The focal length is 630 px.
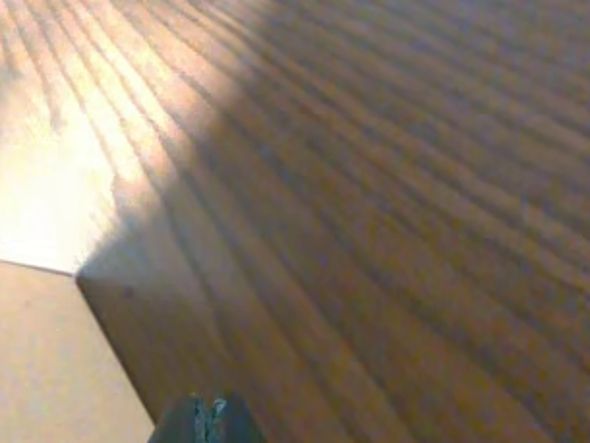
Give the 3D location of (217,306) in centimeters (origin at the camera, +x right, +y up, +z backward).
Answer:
(-2.7, -2.9, -21.3)

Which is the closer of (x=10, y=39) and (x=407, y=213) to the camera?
(x=407, y=213)

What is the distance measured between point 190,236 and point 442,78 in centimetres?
10.3

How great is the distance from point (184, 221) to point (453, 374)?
0.379 ft

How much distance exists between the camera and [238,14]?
24.2 centimetres

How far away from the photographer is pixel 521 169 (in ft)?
0.530

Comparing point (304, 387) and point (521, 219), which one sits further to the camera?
point (304, 387)

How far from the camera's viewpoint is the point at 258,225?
8.28 inches

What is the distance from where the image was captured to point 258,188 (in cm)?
21.4

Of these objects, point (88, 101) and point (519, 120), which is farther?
point (88, 101)

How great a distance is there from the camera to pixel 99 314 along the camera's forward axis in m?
0.253

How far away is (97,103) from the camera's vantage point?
11.56 inches

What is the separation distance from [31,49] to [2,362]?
8.98 inches

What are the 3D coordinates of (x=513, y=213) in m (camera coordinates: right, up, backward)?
(0.052, 0.002, -0.160)

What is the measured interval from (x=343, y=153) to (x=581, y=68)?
0.066 meters

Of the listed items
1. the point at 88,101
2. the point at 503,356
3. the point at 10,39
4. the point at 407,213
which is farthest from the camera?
the point at 10,39

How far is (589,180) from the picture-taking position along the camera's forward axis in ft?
0.497

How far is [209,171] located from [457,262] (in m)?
0.102

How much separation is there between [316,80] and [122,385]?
130mm

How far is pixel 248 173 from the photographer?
219 millimetres

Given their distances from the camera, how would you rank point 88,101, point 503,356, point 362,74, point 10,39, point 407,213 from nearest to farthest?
point 503,356, point 407,213, point 362,74, point 88,101, point 10,39

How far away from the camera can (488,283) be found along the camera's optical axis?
0.524ft

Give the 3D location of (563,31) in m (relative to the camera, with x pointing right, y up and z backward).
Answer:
(0.065, 0.047, -0.163)
